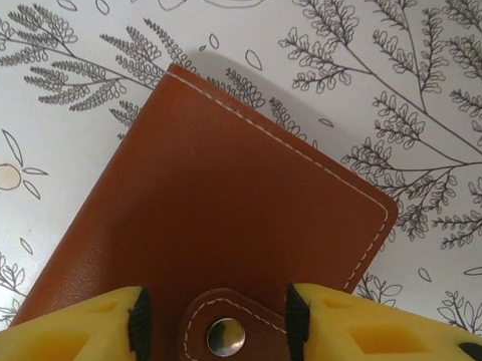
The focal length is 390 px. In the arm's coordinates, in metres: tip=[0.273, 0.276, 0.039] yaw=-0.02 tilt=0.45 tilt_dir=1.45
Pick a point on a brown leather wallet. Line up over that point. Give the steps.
Brown leather wallet: at (213, 210)
Where the gripper would land: (218, 296)
Offset right in the picture ≈ 0.000 m
Offset up in the picture ≈ 0.021 m
Picture right, in the arm's axes = (cos(yaw), sin(yaw)) = (cos(-0.02), sin(-0.02)) = (1.000, -0.020)
Picture up, in the arm's axes = (-sin(yaw), cos(yaw)) = (0.020, 1.000)
Move = offset right × picture right + offset up × picture up = 0.000 × (1.000, -0.020) + 0.021 × (0.020, 1.000) = (0.000, 0.021) m
Goal = tip + move = (0.273, 0.276) + (0.000, 0.021) = (0.273, 0.297) m
Length of the move = √(0.000² + 0.021²) = 0.021 m
Lined up already (within 0.02 m)? 0.021 ≥ 0.02, so no
